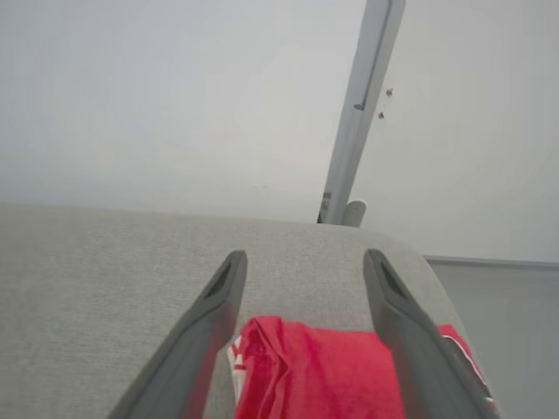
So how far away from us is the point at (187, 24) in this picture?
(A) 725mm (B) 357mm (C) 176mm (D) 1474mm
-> B
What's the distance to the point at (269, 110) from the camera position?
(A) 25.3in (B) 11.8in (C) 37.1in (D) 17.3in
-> D
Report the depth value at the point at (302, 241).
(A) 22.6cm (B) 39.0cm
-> B
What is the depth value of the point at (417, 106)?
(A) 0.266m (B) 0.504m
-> B
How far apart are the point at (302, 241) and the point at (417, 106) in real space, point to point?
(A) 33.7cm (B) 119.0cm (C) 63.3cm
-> A
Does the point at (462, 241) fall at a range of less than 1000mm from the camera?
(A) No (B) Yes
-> B
